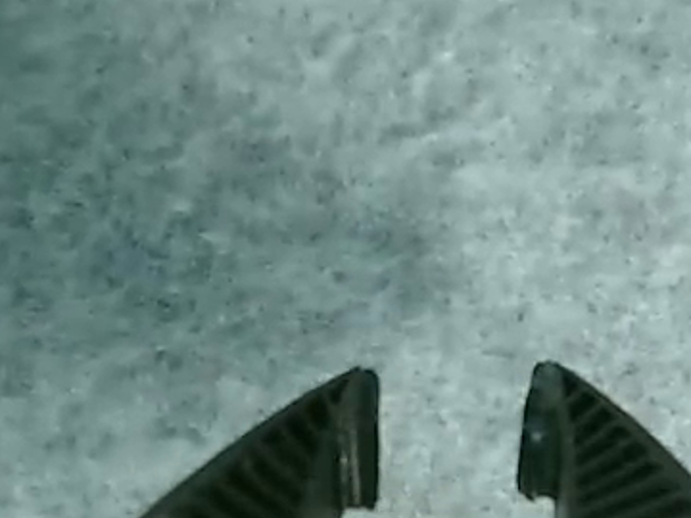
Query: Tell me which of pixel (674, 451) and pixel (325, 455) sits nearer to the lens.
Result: Pixel (325, 455).
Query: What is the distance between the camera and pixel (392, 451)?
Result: 15.0 cm.
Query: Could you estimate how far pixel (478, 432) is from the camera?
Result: 14.8 cm.
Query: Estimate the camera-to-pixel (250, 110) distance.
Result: 14.2 cm.
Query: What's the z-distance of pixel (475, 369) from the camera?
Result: 14.6 cm.
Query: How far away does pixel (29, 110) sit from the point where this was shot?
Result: 14.5 cm.
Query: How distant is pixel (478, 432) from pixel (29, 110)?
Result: 9.0 cm.
